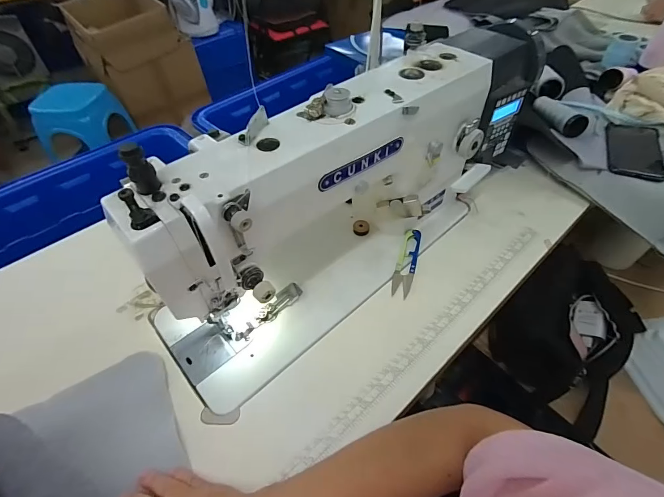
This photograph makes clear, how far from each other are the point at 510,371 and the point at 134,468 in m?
0.550

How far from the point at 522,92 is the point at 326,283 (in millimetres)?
369

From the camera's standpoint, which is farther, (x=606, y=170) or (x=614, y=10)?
(x=614, y=10)

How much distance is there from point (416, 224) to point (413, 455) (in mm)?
331

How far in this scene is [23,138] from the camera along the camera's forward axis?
194.5cm

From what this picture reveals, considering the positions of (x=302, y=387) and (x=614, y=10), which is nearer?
(x=302, y=387)

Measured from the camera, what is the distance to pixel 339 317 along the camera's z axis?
43.3 cm

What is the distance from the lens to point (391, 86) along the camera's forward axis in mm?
384

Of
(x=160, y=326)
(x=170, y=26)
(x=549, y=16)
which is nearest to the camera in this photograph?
(x=160, y=326)

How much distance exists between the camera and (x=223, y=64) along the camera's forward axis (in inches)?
75.55

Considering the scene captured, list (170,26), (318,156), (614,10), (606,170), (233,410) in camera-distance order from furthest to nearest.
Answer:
1. (170,26)
2. (614,10)
3. (606,170)
4. (233,410)
5. (318,156)

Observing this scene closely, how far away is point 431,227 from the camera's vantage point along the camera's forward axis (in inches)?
21.40

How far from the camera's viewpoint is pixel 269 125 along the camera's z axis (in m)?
0.340

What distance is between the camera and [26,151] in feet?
6.646

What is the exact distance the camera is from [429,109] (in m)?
0.392

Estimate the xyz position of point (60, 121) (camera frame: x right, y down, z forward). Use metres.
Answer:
(-1.132, -0.528, 1.467)

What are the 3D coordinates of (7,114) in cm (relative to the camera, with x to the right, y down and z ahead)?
(-178.2, -73.6, 193.3)

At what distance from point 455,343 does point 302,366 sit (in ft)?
0.598

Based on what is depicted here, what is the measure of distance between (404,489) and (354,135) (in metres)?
0.305

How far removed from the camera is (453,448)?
27.6cm

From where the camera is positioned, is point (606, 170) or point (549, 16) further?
point (549, 16)

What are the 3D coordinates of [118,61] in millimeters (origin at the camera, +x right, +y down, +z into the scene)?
(-949, -832, 1565)

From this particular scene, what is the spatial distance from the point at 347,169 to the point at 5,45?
2.423 meters
